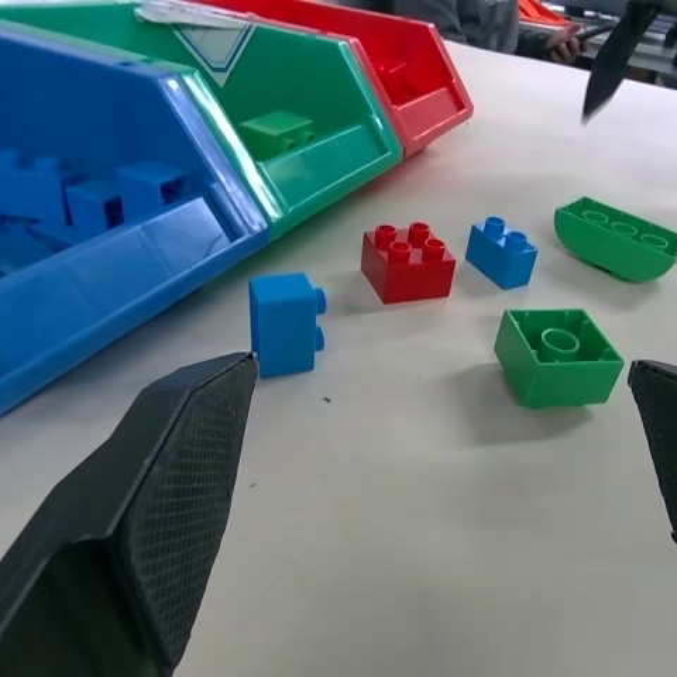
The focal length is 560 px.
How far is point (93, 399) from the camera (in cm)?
17.7
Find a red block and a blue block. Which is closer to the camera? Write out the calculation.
Red block: pixel (408, 264), depth ~ 23.4 cm
Blue block: pixel (285, 302), depth ~ 18.1 cm
Depths: 18.1 < 23.4
Closer to the camera: blue block
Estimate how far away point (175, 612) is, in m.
0.07
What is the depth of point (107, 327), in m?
0.16
